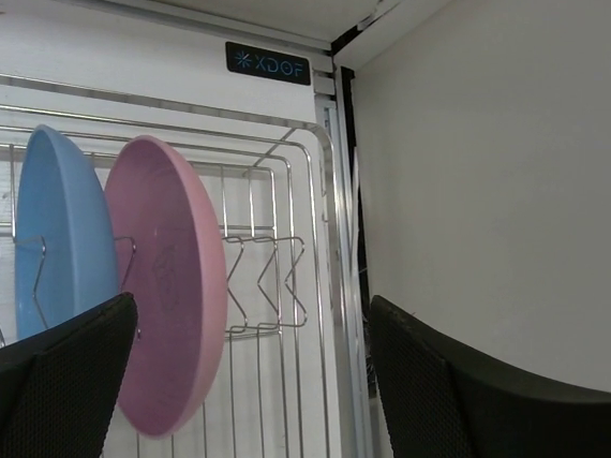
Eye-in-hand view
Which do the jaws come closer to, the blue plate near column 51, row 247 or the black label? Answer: the blue plate
